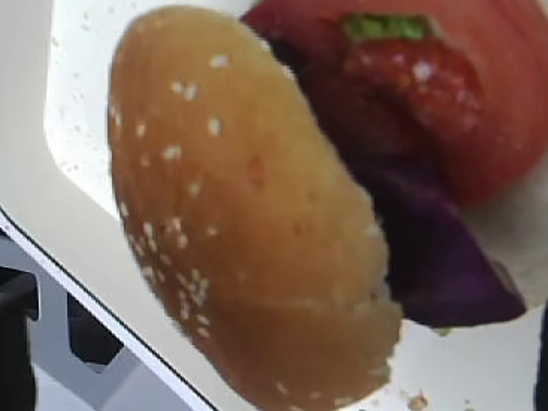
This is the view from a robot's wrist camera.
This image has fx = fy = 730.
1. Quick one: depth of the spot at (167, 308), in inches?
6.0 inches
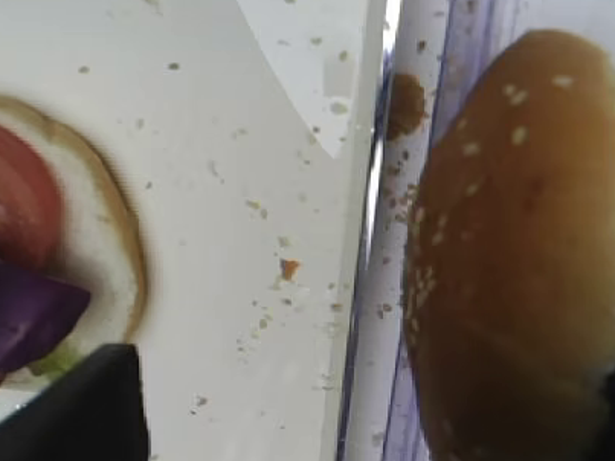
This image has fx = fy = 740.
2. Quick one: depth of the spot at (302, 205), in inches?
8.5 inches
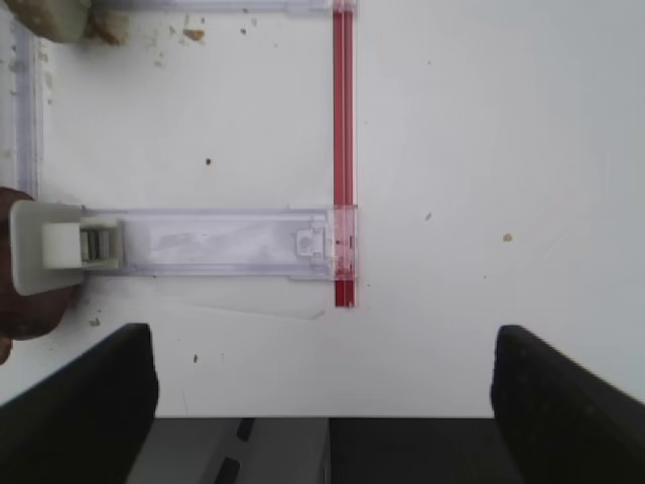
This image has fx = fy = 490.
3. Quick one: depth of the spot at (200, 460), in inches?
11.0 inches
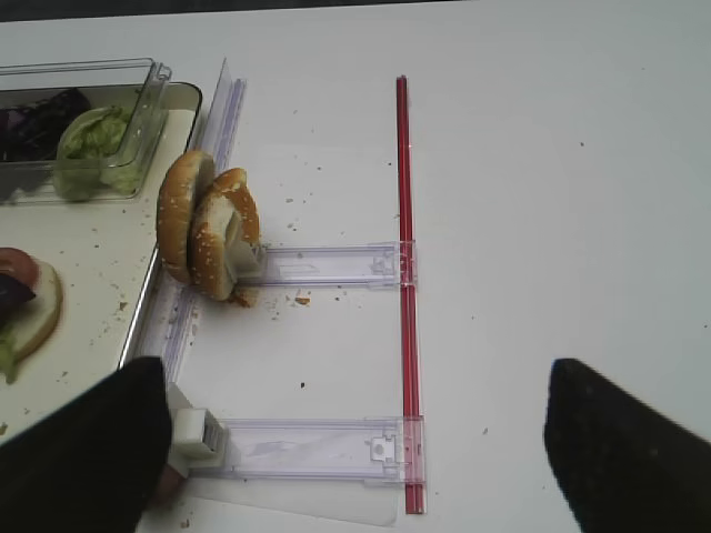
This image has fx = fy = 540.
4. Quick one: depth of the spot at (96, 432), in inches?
3.5 inches
